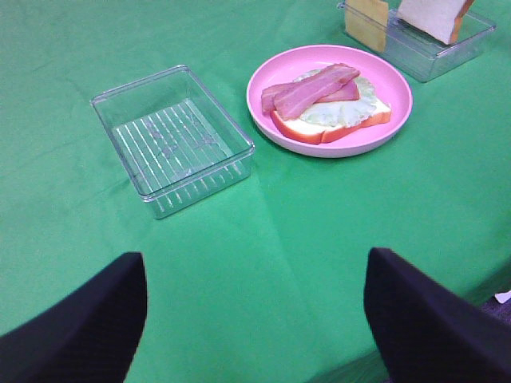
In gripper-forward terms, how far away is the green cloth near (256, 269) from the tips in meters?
~0.227 metres
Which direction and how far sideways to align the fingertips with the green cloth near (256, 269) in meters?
Right: 0.006 metres
